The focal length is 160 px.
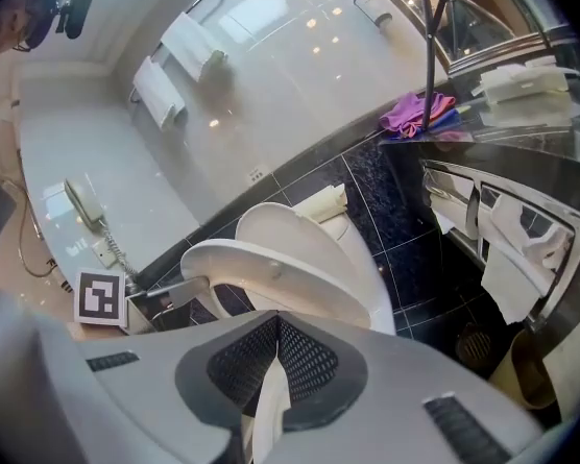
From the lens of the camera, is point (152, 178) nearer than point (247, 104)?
No

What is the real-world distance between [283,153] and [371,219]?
1.249ft

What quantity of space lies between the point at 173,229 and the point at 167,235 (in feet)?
0.133

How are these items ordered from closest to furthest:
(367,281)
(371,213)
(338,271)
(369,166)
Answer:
(338,271) < (367,281) < (369,166) < (371,213)

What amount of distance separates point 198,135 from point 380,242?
81.2 cm

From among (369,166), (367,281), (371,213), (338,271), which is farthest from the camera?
(371,213)

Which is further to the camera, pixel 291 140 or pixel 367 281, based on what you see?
pixel 291 140

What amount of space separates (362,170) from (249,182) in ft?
1.285

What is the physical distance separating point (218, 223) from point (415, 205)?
0.752 m

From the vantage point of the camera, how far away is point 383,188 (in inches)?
18.72

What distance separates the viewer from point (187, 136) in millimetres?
502

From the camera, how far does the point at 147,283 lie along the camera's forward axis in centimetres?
40.9

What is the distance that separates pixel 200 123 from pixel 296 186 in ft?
1.447

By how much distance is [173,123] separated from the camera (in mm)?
475

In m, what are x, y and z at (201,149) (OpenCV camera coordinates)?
(-0.341, -0.326, 0.521)

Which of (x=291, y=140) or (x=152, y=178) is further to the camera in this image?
(x=152, y=178)

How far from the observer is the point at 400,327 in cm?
62.4

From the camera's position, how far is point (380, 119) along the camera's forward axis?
0.374 m

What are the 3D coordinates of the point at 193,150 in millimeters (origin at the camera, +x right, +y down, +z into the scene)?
(-385, -333, 528)

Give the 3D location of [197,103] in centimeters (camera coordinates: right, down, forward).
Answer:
(-33.6, -48.4, 43.4)

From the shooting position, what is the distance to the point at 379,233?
1.801ft

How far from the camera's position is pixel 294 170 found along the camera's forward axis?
19.93 inches

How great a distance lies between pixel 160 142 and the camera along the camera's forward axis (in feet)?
1.735
